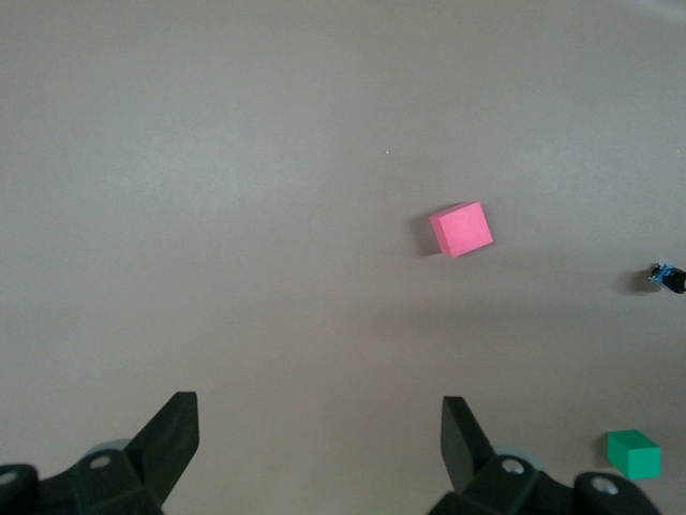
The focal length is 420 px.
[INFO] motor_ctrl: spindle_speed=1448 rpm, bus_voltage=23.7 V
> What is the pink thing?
It's a small cube-shaped block.
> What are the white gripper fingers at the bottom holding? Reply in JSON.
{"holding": null, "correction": "The gripper fingers are black, not white, and they aren't holding anything."}
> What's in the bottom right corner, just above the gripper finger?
A green block
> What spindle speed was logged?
1448 rpm
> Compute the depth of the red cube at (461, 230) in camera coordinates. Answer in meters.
It's about 0.567 metres away.
